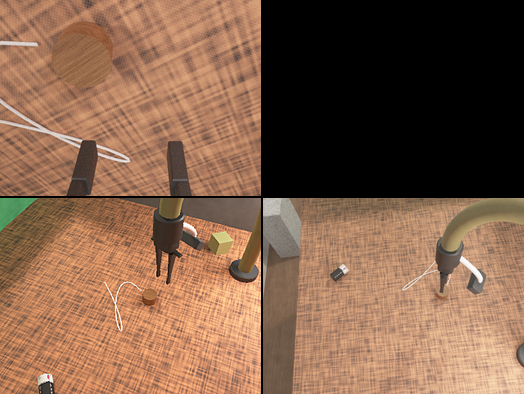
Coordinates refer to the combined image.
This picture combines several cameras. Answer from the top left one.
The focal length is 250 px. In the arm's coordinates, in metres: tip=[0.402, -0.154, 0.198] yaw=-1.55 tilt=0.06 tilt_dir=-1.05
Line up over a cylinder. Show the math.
Cylinder: pixel (83, 54)
Where the gripper would land: (129, 44)
Error right in the image ≈ -0.033 m
Error up in the image ≈ 0.004 m
Image right, in the arm's axes = (cos(yaw), sin(yaw)) = (cos(-1.55), sin(-1.55)) = (0.021, -1.000)
Image up, in the arm's axes = (-sin(yaw), cos(yaw)) = (1.000, 0.021)
Move = error right · image right + error up · image up = -0.033 · (0.021, -1.000) + 0.004 · (1.000, 0.021) = (0.003, 0.033) m
Target = tip + move = (0.402, -0.154) + (0.003, 0.033) = (0.405, -0.121) m
Distance to move = √(0.003² + 0.033²) = 0.033 m
Already lined up (within 0.02 m)? 0.033 ≥ 0.02, so no
